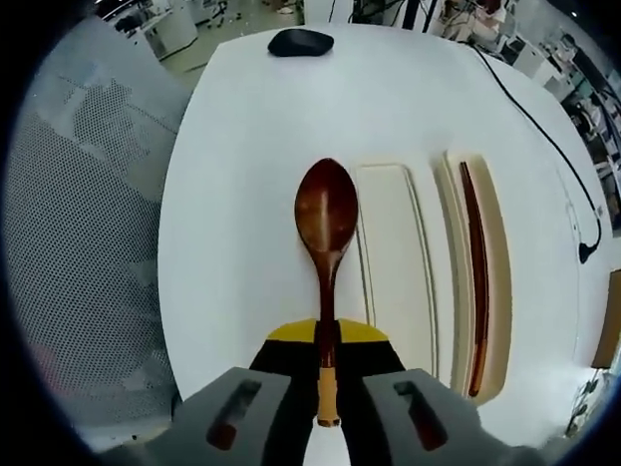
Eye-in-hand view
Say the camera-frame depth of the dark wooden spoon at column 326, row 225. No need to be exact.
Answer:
approx. 130 mm
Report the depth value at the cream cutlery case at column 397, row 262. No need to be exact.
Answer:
approx. 151 mm
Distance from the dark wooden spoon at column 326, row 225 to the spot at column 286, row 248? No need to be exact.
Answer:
approx. 46 mm
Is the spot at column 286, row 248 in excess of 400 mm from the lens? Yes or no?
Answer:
no
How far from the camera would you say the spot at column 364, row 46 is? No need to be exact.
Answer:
approx. 233 mm
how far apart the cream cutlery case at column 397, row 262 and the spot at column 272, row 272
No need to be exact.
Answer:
approx. 96 mm
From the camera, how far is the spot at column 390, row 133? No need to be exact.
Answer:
approx. 182 mm
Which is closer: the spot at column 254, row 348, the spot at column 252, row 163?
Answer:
the spot at column 254, row 348
